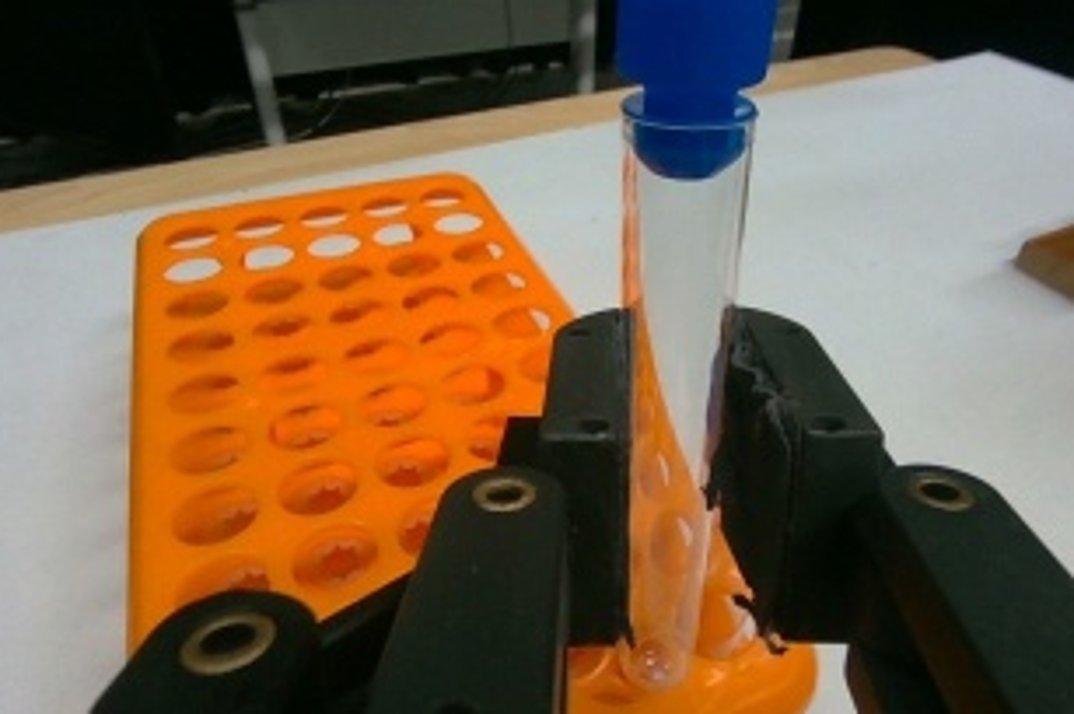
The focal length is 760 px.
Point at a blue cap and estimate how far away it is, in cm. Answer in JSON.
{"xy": [694, 22], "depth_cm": 6.2}
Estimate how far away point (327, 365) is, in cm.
21.7
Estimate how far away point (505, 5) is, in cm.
177.2
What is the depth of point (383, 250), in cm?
26.7
